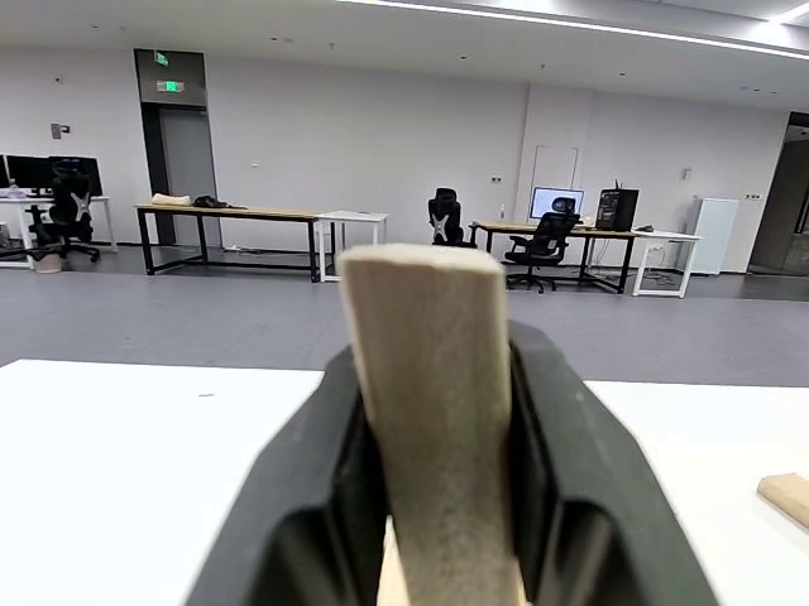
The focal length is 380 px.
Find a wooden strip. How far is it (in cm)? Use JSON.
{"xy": [425, 303], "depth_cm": 5.8}
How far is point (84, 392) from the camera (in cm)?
40.9
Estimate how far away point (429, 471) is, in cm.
6.6
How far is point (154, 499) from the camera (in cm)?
28.9
